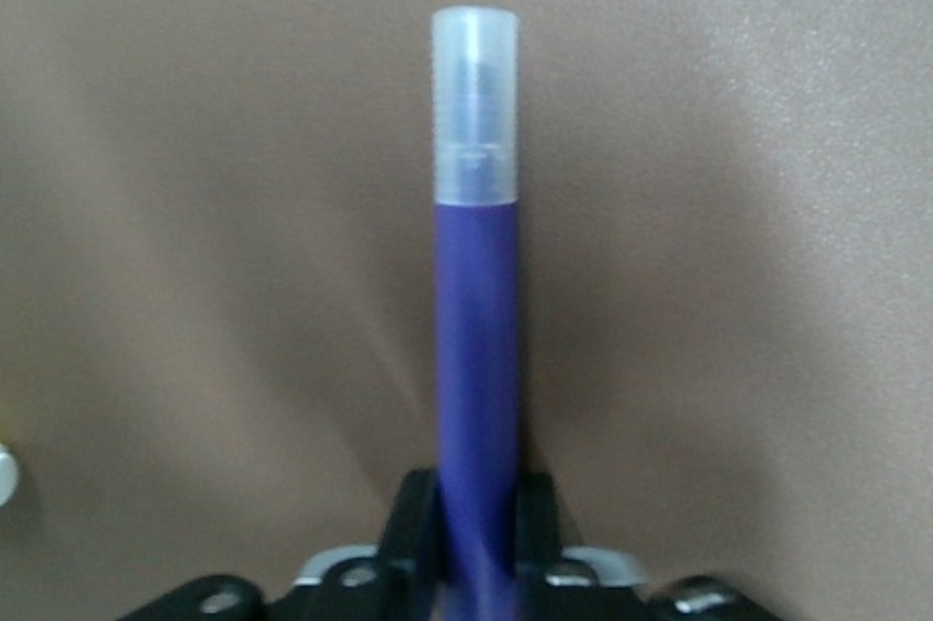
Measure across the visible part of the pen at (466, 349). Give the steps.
Actual size ~ 1.5 cm
Endpoints: (437, 350), (516, 349)
Size in pixels = sqrt((516 - 437)**2 + (350 - 349)**2) = 79 px
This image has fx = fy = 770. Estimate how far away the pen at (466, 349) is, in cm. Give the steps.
Depth = focal length * actual size / size in pixels = 770 * 1.5 / 79 = 14.6 cm
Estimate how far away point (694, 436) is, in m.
0.15
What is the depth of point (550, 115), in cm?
14.6
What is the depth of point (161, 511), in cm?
17.2
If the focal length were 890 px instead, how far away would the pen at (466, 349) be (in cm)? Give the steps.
Depth = focal length * actual size / size in pixels = 890 * 1.5 / 79 = 16.9 cm
